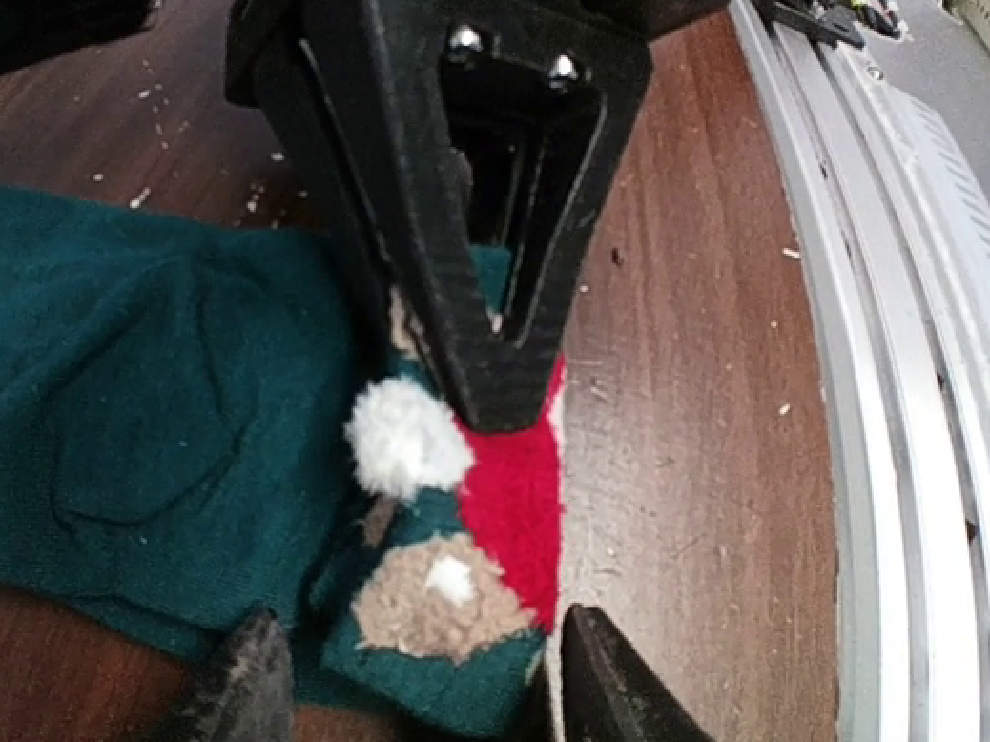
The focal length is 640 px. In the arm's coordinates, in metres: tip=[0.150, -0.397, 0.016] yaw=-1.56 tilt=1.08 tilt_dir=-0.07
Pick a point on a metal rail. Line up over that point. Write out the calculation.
Metal rail: at (916, 409)
Spot straight below the gripper: (423, 637)
Error right in the picture ≈ 0.145 m
Error up in the picture ≈ 0.050 m
Picture right, in the arm's axes = (cos(yaw), sin(yaw)) = (cos(-1.56), sin(-1.56)) = (0.011, -1.000)
Picture up, in the arm's axes = (-sin(yaw), cos(yaw)) = (1.000, 0.011)
Move = error right × picture right + error up × picture up = 0.145 × (0.011, -1.000) + 0.050 × (1.000, 0.011) = (0.052, -0.144) m
Goal = tip + move = (0.150, -0.397) + (0.052, -0.144) = (0.202, -0.541) m
Length of the move = √(0.052² + (-0.144)²) = 0.153 m
Lined up before moving (within 0.02 m)? 0.153 ≥ 0.02, so no
